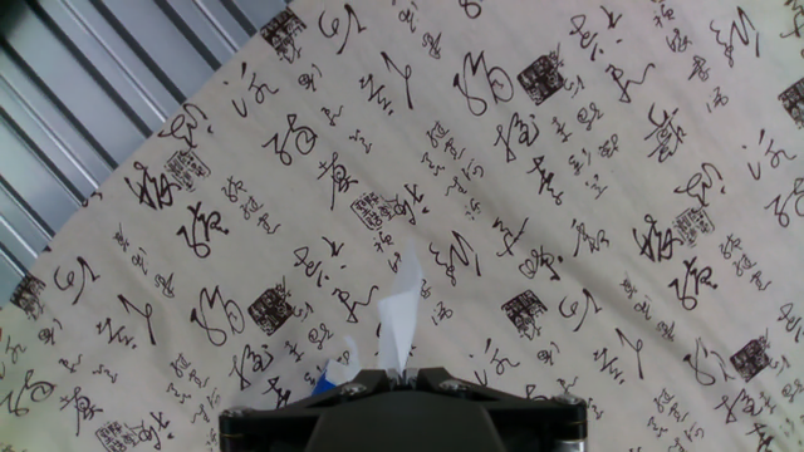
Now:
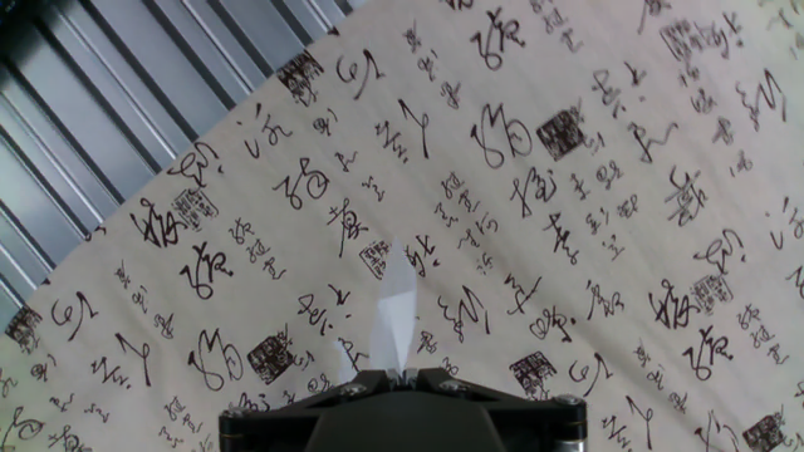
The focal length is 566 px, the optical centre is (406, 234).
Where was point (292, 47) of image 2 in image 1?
[274, 6]
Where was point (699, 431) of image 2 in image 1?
[687, 357]
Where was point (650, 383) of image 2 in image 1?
[637, 314]
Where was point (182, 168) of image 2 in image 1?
[173, 130]
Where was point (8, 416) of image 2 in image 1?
[19, 379]
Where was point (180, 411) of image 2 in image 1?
[186, 367]
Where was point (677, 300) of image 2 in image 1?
[661, 234]
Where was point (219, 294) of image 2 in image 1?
[216, 252]
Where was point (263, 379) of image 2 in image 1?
[264, 331]
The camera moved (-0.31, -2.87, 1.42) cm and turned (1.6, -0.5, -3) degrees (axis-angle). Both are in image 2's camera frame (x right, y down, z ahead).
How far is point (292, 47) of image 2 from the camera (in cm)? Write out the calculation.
Same point in image 1: (274, 6)
Lens distortion: small
Without the rotation = (274, 6) rotated by (-1.6, 0.5, 3) degrees = (292, 18)
Shift in y = 18 − 47 = -29 px
Pixels from centre = 18 − 234 = -216 px
Depth = (focal length × move down − pixels from centre × move ahead) ÷ shift = (566 × (-2.87) − (-216) × 1.42) ÷ (-29) = (-1624.42 − (-306.72)) ÷ (-29) = -1317.7 ÷ (-29) = 45.4 cm
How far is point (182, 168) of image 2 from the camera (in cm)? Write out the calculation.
Same point in image 1: (173, 130)
Lens distortion: small
Without the rotation = (173, 130) rotated by (-1.6, 0.5, 3) degrees = (185, 135)
Shift in y = 135 − 168 = -33 px
Pixels from centre = 135 − 234 = -99 px
Depth = (focal length × move down − pixels from centre × move ahead) ÷ shift = (566 × (-2.87) − (-99) × 1.42) ÷ (-33) = (-1624.42 − (-140.58)) ÷ (-33) = -1483.84 ÷ (-33) = 45.0 cm
